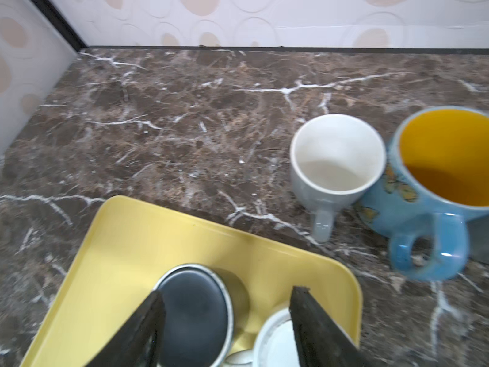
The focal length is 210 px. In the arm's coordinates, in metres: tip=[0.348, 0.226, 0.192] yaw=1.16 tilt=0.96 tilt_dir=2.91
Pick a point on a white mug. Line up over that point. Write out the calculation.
White mug: at (275, 340)
Spot straight below the gripper: (261, 295)
Gap right in the picture ≈ 0.016 m
Gap up in the picture ≈ -0.029 m
Picture right, in the arm's axes = (cos(yaw), sin(yaw)) = (cos(1.16), sin(1.16)) = (0.399, 0.917)
Picture up, in the arm's axes = (-sin(yaw), cos(yaw)) = (-0.917, 0.399)
Move = gap right × picture right + gap up × picture up = 0.016 × (0.399, 0.917) + (-0.029) × (-0.917, 0.399) = (0.033, 0.003) m
New position = tip + move = (0.348, 0.226) + (0.033, 0.003) = (0.381, 0.229) m
Distance to move = √(0.033² + 0.003²) = 0.033 m
Lined up to begin with (within 0.02 m)? 0.033 ≥ 0.02, so no
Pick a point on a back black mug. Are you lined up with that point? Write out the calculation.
Back black mug: at (195, 314)
Spot straight below the gripper: (261, 295)
Gap right in the picture ≈ -0.047 m
Gap up in the picture ≈ -0.013 m
Picture right, in the arm's axes = (cos(yaw), sin(yaw)) = (cos(1.16), sin(1.16)) = (0.399, 0.917)
Picture up, in the arm's axes = (-sin(yaw), cos(yaw)) = (-0.917, 0.399)
Move = gap right × picture right + gap up × picture up = -0.047 × (0.399, 0.917) + (-0.013) × (-0.917, 0.399) = (-0.007, -0.048) m
New position = tip + move = (0.348, 0.226) + (-0.007, -0.048) = (0.341, 0.178) m
Distance to move = √((-0.007)² + (-0.048)²) = 0.049 m
Lined up (within 0.02 m)? 0.049 ≥ 0.02, so no
